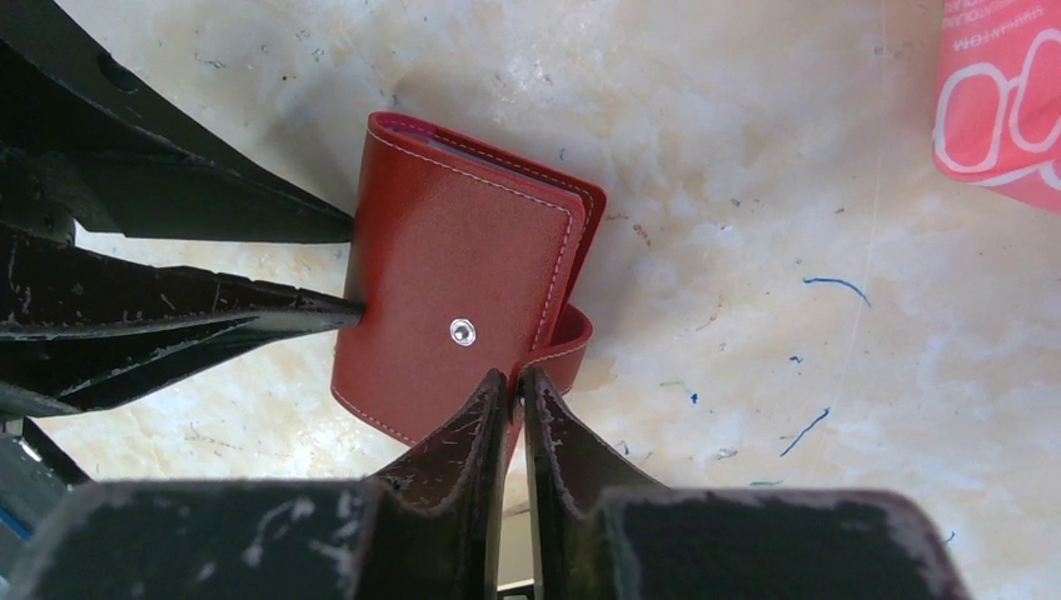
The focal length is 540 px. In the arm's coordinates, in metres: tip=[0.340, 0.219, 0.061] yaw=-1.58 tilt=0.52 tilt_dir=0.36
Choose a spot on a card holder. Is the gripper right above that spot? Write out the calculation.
Card holder: at (477, 224)
Where the gripper would land: (525, 356)
Offset right in the picture ≈ -0.014 m
Offset up in the picture ≈ 0.039 m
Picture right, in the arm's axes = (cos(yaw), sin(yaw)) = (cos(-1.58), sin(-1.58)) = (-0.009, -1.000)
Picture up, in the arm's axes = (-sin(yaw), cos(yaw)) = (1.000, -0.009)
Move = offset right × picture right + offset up × picture up = -0.014 × (-0.009, -1.000) + 0.039 × (1.000, -0.009) = (0.039, 0.014) m
Goal = tip + move = (0.340, 0.219) + (0.039, 0.014) = (0.379, 0.233) m
Distance to move = √(0.039² + 0.014²) = 0.041 m
Lined up (within 0.02 m)? 0.041 ≥ 0.02, so no
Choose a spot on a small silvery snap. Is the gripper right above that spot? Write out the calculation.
Small silvery snap: at (462, 330)
Where the gripper would land: (525, 356)
Offset right in the picture ≈ -0.020 m
Offset up in the picture ≈ 0.006 m
Picture right, in the arm's axes = (cos(yaw), sin(yaw)) = (cos(-1.58), sin(-1.58)) = (-0.009, -1.000)
Picture up, in the arm's axes = (-sin(yaw), cos(yaw)) = (1.000, -0.009)
Move = offset right × picture right + offset up × picture up = -0.020 × (-0.009, -1.000) + 0.006 × (1.000, -0.009) = (0.006, 0.020) m
Goal = tip + move = (0.340, 0.219) + (0.006, 0.020) = (0.346, 0.239) m
Distance to move = √(0.006² + 0.020²) = 0.021 m
Lined up (within 0.02 m)? 0.021 ≥ 0.02, so no
